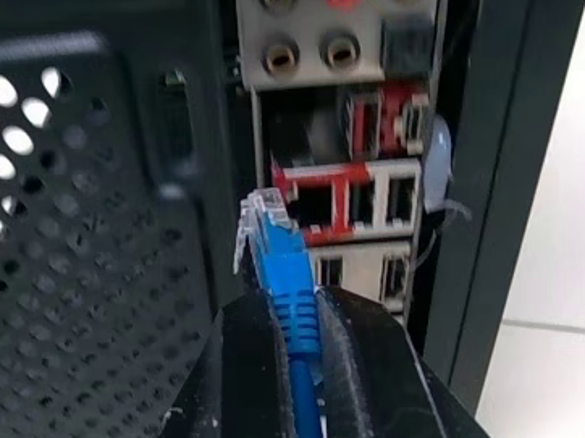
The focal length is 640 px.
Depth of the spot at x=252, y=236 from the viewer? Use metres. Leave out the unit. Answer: 0.119
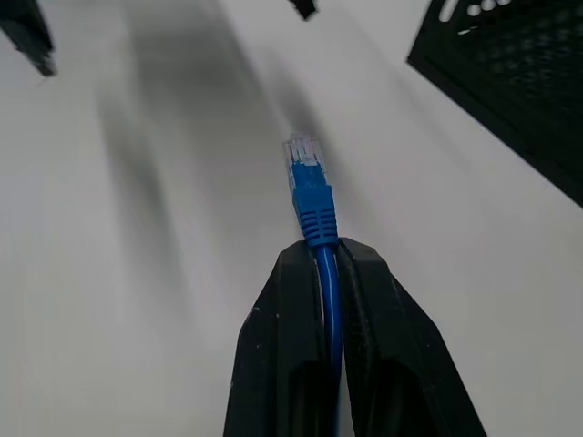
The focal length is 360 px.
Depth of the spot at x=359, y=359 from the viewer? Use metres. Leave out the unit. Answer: 0.064
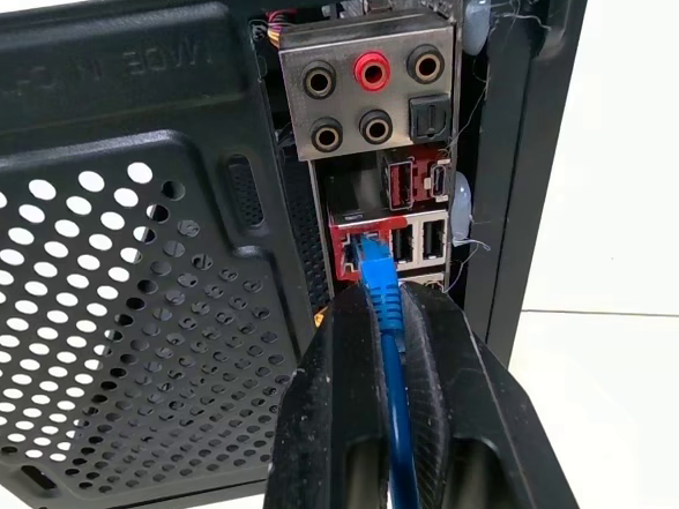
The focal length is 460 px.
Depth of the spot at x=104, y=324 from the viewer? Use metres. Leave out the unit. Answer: 0.125
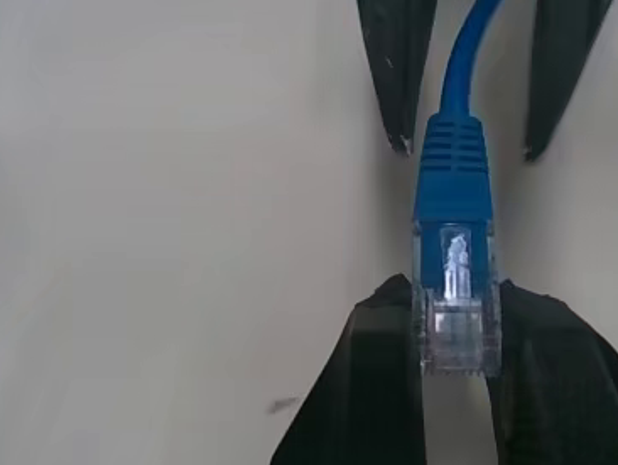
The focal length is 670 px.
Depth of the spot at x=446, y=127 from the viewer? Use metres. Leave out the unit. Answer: 0.107
